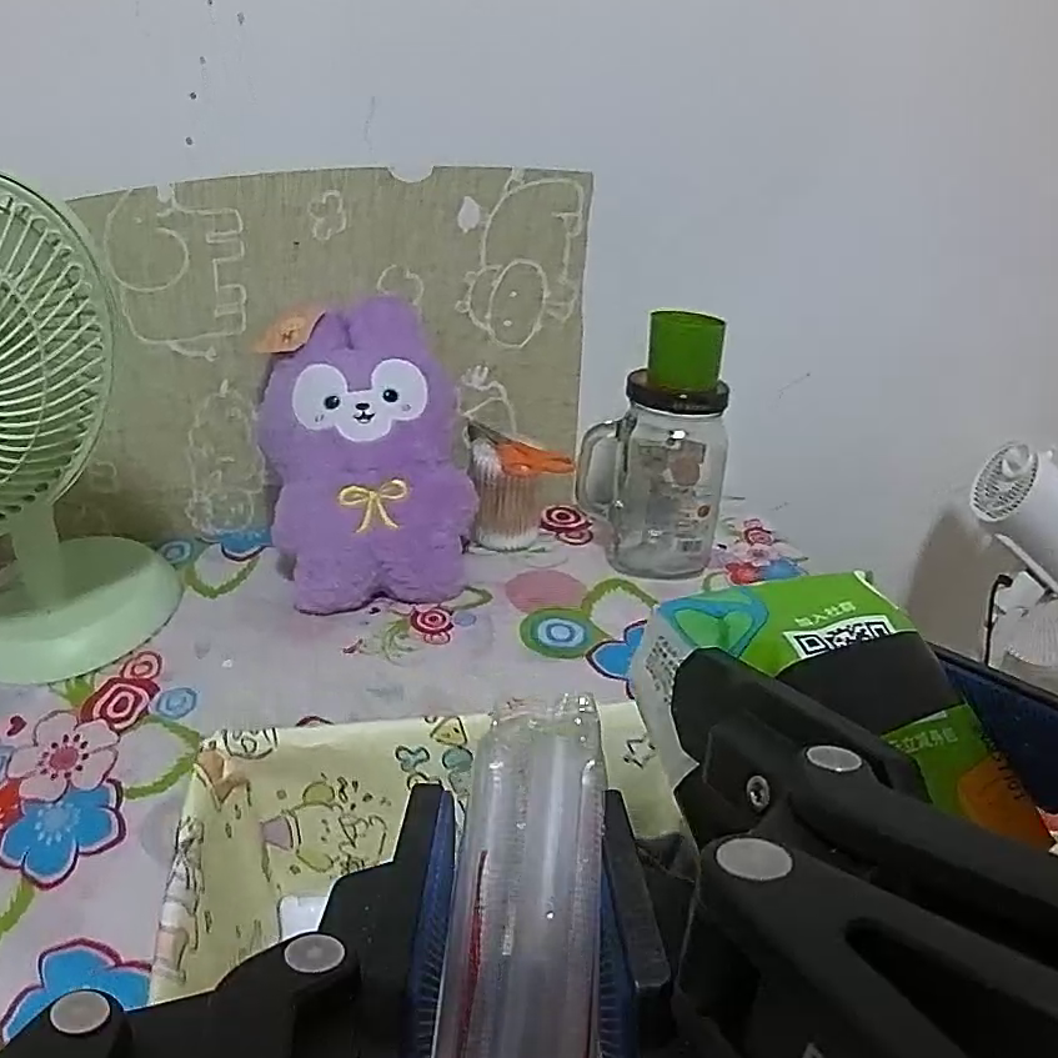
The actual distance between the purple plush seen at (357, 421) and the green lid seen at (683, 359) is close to nine inches.
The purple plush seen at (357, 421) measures five inches across.
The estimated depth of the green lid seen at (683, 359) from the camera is nineteen inches.
